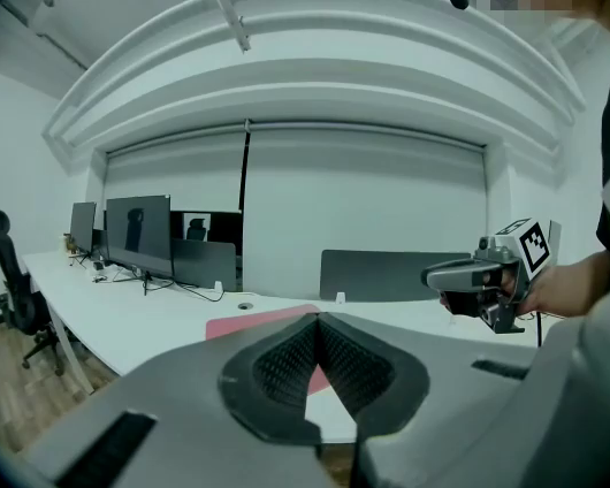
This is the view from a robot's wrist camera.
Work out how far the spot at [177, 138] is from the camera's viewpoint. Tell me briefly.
Relative to the camera, the spot at [177, 138] sits at a depth of 41.9 in.

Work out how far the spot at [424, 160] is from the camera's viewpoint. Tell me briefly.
Relative to the camera, the spot at [424, 160] sits at a depth of 36.3 in.

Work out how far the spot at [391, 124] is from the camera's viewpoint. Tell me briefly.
Relative to the camera, the spot at [391, 124] sits at a depth of 35.2 in.

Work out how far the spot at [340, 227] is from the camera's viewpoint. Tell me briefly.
Relative to the camera, the spot at [340, 227] sits at a depth of 40.3 in.

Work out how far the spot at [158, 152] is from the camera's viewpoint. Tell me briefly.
Relative to the camera, the spot at [158, 152] sits at a depth of 44.0 in.

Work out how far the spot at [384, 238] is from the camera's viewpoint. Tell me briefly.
Relative to the camera, the spot at [384, 238] sits at a depth of 39.5 in.

